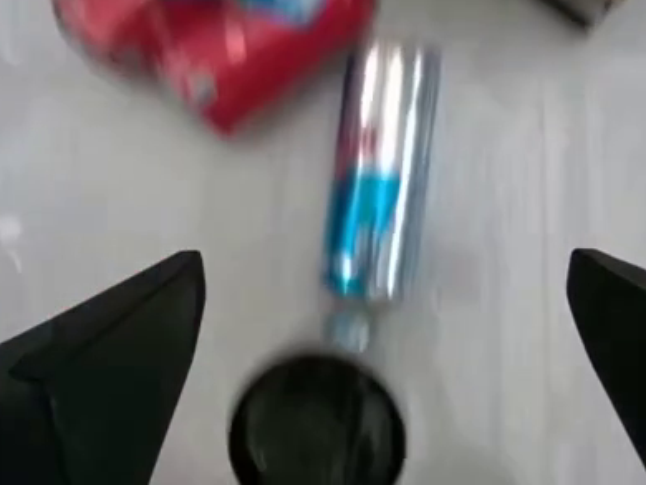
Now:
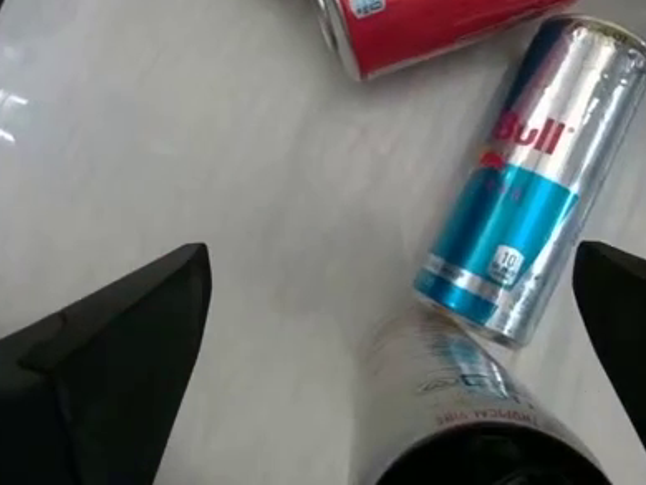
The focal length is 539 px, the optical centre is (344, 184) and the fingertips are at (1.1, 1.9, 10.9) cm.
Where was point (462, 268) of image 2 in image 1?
[343, 257]
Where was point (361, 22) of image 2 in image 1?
[206, 104]
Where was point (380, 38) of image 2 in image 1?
[226, 109]
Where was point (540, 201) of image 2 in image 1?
[383, 190]
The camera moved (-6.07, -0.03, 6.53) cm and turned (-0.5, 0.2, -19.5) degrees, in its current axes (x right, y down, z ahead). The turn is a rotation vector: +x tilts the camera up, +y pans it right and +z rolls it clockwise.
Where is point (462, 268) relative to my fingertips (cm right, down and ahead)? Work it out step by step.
In image 1: (343, 257)
Lens distortion: small
With the camera's turn undone = (343, 257) rotated by (0.5, -0.2, 19.5) degrees = (318, 247)
Disparity in x = 318 − 462 = -144 px
Pixels from centre = 318 − 344 = -26 px
Depth = (focal length × move right − pixels from centre × move ahead) ÷ disparity = (539 × (-6.07) − (-26) × 6.53) ÷ (-144) = (-3271.73 − (-169.78)) ÷ (-144) = -3101.95 ÷ (-144) = 21.5 cm
Right of the camera = (x − centre x) × depth ÷ focal length = (462 − 344) × 21.5 ÷ 539 = 4.7 cm
Down from the camera = (y − centre y) × depth ÷ focal length = (268 − 184) × 21.5 ÷ 539 = 3.4 cm
Offset = (right, down, depth) − fingertips = (4.7, 3.4, 21.5) − (1.1, 1.9, 10.9) = (3.6, 1.5, 10.6) cm
Would the fingertips close on that exact spot? no
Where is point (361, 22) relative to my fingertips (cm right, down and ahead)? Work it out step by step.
In image 1: (206, 104)
Lens distortion: small
With the camera's turn undone = (206, 104) rotated by (0.5, -0.2, 19.5) degrees = (239, 57)
Disparity in x = 239 − 361 = -122 px
Pixels from centre = 239 − 344 = -105 px
Depth = (focal length × move right − pixels from centre × move ahead) ÷ disparity = (539 × (-6.07) − (-105) × 6.53) ÷ (-122) = (-3271.73 − (-685.65)) ÷ (-122) = -2586.08 ÷ (-122) = 21.2 cm
Right of the camera = (x − centre x) × depth ÷ focal length = (361 − 344) × 21.2 ÷ 539 = 0.7 cm
Down from the camera = (y − centre y) × depth ÷ focal length = (22 − 184) × 21.2 ÷ 539 = -6.4 cm
Offset = (right, down, depth) − fingertips = (0.7, -6.4, 21.2) − (1.1, 1.9, 10.9) = (-0.4, -8.3, 10.3) cm
Would the fingertips close on that exact spot? no
